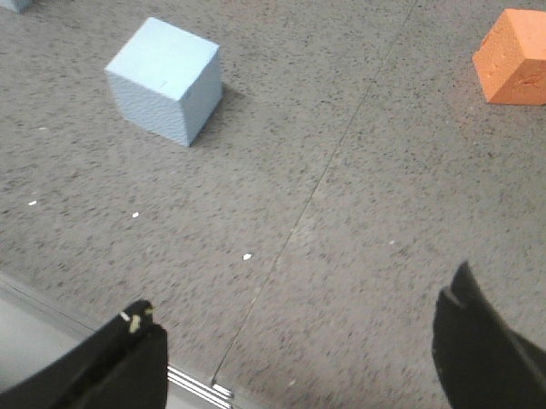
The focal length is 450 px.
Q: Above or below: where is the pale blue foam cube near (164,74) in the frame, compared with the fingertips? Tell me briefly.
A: The pale blue foam cube near (164,74) appears above the fingertips in the frame.
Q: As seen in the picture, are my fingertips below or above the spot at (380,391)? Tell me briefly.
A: In the picture, the fingertips are above the spot at (380,391).
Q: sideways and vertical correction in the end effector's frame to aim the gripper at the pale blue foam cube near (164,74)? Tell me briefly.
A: Shift 3.6 in left and 1.9 in up.
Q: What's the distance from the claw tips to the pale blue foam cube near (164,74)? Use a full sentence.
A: From the fingertips, the distance to the pale blue foam cube near (164,74) comes to 10.0 in.
